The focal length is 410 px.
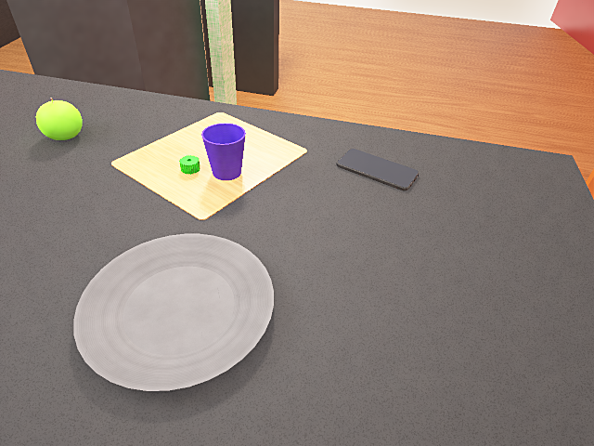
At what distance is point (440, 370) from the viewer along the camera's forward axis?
49.8cm

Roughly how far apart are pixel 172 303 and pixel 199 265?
0.073 m

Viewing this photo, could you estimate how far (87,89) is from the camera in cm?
104.1

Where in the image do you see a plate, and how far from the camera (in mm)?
(174, 312), 541 mm

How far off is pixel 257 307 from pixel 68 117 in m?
0.578

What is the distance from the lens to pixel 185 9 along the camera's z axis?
71.66 inches

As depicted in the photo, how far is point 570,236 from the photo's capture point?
69.2cm

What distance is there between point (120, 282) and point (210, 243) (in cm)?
13.4

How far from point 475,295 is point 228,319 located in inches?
13.64

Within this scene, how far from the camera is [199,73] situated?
2.068 m

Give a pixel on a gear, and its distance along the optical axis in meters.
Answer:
(189,164), 0.767 meters

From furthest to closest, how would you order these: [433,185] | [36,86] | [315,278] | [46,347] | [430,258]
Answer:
[36,86], [433,185], [430,258], [315,278], [46,347]

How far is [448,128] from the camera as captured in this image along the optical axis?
8.552ft

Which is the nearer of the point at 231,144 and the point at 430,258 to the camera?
the point at 430,258

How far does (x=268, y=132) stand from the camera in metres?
0.915

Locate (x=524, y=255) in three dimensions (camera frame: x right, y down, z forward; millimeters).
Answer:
(358, 52, 652)

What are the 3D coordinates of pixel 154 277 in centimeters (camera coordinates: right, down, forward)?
(-20.1, 7.6, 58.4)

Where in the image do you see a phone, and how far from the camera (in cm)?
[378, 169], 80.6 cm

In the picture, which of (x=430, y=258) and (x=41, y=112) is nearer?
(x=430, y=258)

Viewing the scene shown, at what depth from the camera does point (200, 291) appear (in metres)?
0.569

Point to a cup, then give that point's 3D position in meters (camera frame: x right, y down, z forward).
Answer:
(225, 154), at (-0.125, -0.119, 0.722)
